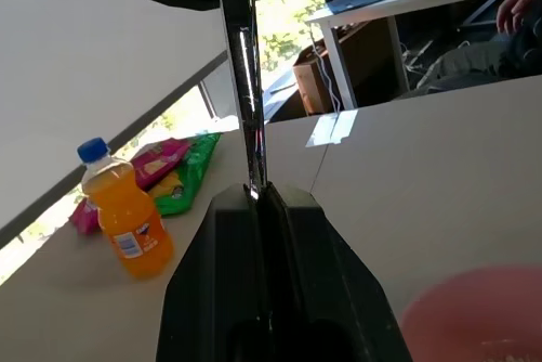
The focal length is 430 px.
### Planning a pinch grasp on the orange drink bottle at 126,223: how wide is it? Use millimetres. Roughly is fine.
~59 millimeters

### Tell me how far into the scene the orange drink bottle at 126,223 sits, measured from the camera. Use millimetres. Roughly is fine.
~457 millimeters

